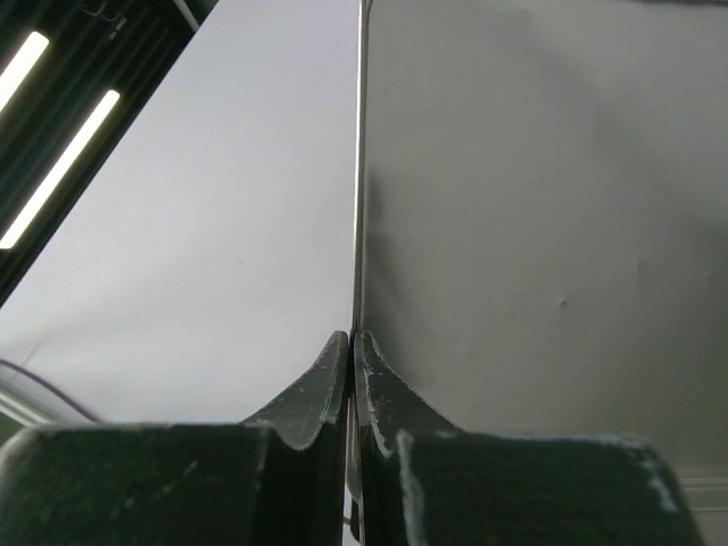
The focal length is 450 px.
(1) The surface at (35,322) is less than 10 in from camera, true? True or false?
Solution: false
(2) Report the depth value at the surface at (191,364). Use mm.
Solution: 671
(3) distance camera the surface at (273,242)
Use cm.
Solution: 66.5
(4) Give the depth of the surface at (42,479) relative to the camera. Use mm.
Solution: 31
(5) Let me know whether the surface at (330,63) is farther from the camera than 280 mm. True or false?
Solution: true
